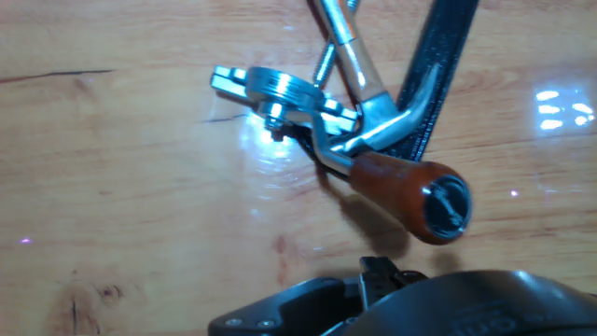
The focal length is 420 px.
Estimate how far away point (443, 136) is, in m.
0.45
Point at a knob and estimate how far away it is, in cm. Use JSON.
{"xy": [420, 190], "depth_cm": 22.1}
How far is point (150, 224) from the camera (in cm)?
44.1
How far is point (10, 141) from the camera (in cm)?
44.1
